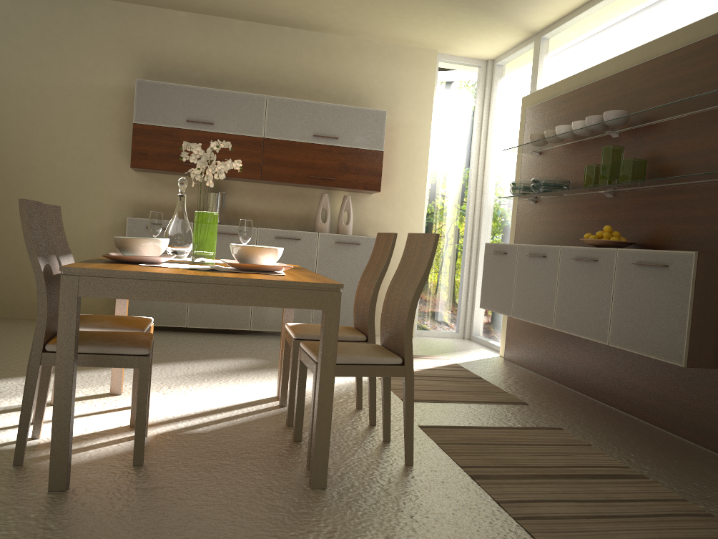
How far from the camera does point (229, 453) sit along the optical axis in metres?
2.74

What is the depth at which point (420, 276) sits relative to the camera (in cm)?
274

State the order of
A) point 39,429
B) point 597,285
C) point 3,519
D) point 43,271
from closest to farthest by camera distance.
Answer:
point 3,519, point 43,271, point 39,429, point 597,285

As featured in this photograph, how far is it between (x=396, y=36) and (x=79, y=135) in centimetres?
315

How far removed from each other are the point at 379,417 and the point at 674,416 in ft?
5.55

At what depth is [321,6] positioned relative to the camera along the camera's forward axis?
5.57 metres

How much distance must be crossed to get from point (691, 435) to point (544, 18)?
365 centimetres

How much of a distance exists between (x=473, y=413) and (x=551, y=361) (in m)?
1.46

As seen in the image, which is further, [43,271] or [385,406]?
[385,406]

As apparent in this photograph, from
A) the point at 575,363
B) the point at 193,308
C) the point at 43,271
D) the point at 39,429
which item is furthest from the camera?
the point at 193,308

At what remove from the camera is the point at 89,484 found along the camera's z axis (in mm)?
2304

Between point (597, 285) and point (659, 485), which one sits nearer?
point (659, 485)

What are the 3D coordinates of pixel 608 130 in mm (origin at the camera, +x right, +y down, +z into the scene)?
(1679, -935, 4279)

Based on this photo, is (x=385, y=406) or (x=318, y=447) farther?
(x=385, y=406)

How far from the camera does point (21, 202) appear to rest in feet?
7.75

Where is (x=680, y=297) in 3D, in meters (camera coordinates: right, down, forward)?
(1.60, 0.14, 3.17)

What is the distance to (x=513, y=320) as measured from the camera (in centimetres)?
561

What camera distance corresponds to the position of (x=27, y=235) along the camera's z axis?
238 centimetres

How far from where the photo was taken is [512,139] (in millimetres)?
6231

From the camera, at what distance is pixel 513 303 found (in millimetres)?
4893

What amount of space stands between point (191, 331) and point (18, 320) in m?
1.55

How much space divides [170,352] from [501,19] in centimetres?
397

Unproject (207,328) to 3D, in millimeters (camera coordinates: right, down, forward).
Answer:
(-1478, 577, 6162)
